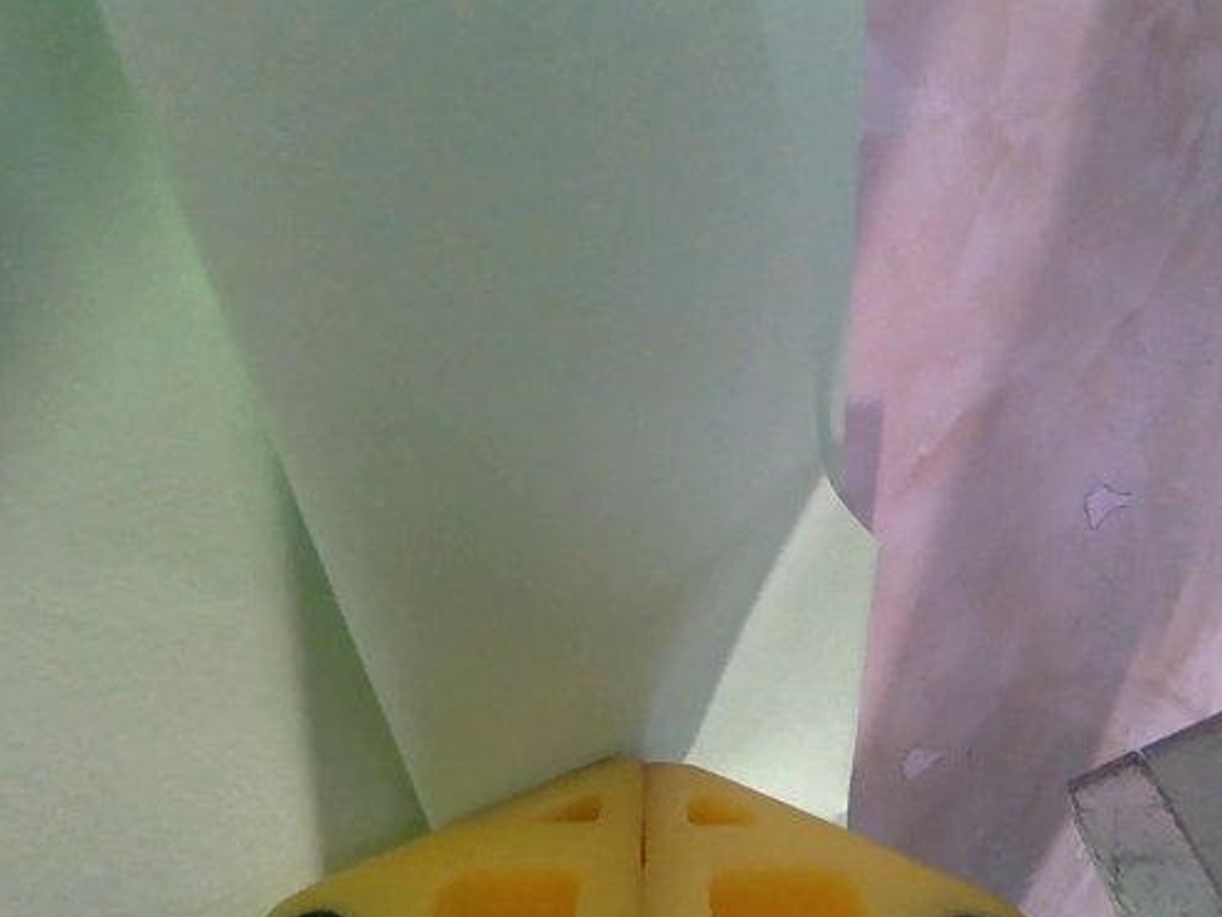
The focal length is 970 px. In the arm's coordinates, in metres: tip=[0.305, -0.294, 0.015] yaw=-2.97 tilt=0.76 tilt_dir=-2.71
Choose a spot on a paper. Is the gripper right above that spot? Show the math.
Paper: pixel (461, 107)
Going straight down, the gripper lands at: (638, 810)
Offset right in the picture ≈ -0.018 m
Offset up in the picture ≈ 0.063 m
Picture right, in the arm's axes = (cos(yaw), sin(yaw)) = (cos(-2.97), sin(-2.97)) = (-0.985, -0.171)
Picture up, in the arm's axes = (-sin(yaw), cos(yaw)) = (0.171, -0.985)
Move = offset right · picture right + offset up · picture up = -0.018 · (-0.985, -0.171) + 0.063 · (0.171, -0.985) = (0.029, -0.059) m
New position = tip + move = (0.305, -0.294) + (0.029, -0.059) = (0.334, -0.353) m
Length of the move = √(0.029² + (-0.059)²) = 0.066 m
Lined up (within 0.02 m)? 0.066 ≥ 0.02, so no
